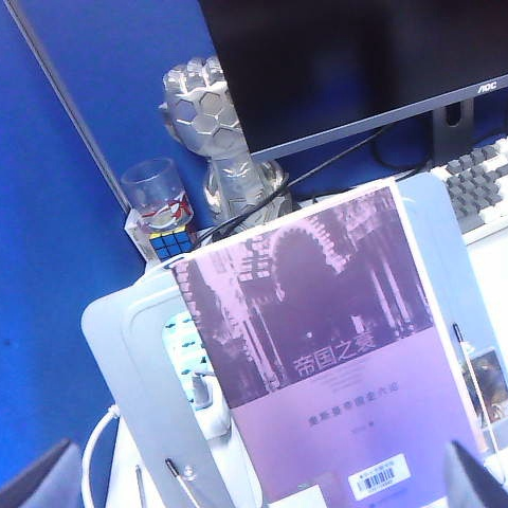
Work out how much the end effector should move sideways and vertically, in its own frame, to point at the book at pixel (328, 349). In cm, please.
The sideways and vertical offset from the gripper's axis to the book at pixel (328, 349) is 2.2 cm right and 12.6 cm down.
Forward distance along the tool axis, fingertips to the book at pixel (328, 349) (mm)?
About 179 mm.
